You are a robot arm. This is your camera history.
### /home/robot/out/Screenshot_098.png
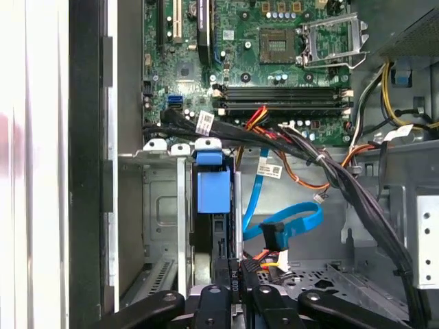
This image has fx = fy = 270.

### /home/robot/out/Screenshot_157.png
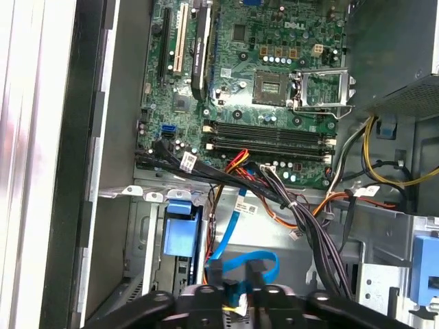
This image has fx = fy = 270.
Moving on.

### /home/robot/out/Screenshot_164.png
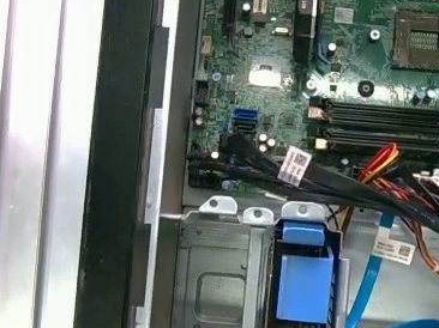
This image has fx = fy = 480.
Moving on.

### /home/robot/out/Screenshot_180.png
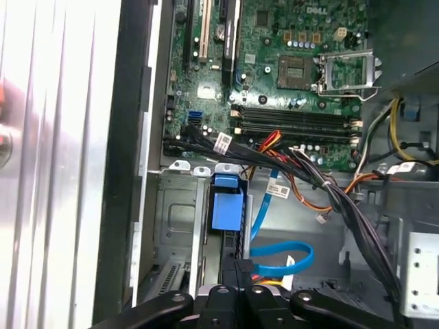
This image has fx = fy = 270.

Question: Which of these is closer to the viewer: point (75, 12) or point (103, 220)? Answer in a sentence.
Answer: Point (103, 220) is closer to the camera.

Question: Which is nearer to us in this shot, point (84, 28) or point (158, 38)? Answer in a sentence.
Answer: That's point (158, 38).

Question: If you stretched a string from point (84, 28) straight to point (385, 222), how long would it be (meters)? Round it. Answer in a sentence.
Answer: It's about 0.47 metres.

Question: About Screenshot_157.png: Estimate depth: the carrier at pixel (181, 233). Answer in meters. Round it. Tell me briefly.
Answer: Approximately 0.20 metres.

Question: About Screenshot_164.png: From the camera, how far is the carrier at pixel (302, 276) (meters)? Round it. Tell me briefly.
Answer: 0.19 metres, roughly.

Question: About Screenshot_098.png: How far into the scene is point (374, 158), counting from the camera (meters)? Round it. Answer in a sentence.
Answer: The camera is 0.28 metres from point (374, 158).

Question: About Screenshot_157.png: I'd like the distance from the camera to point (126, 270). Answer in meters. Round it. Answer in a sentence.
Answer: Its depth is about 0.35 metres.

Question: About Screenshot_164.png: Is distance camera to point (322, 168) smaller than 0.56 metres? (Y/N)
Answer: Y

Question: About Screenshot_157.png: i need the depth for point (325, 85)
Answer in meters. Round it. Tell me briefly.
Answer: Approximately 0.34 metres.

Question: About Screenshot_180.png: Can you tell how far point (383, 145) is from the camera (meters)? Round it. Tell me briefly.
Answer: 0.35 metres from the camera.

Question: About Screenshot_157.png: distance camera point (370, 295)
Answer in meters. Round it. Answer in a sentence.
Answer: It's roughly 0.19 metres from the lens.

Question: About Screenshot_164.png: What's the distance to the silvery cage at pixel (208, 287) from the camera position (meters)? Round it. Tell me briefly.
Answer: Around 0.34 metres.

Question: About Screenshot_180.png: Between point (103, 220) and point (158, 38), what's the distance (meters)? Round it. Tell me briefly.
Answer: Best guess: 0.13 metres.

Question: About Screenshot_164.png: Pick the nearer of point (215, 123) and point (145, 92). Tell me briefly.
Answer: Point (145, 92), by the look of it.

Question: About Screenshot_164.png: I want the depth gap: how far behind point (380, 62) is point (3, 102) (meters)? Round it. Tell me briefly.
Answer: By about 0.05 metres.

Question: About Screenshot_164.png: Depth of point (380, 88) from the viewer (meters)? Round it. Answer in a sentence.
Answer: The depth is 0.33 metres.

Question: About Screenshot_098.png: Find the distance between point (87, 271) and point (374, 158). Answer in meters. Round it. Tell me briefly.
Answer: About 0.27 metres apart.

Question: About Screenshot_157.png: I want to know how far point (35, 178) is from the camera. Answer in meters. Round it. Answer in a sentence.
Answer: I'd say 0.36 metres.

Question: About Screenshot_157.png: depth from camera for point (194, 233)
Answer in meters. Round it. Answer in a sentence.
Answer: The depth is 0.20 metres.

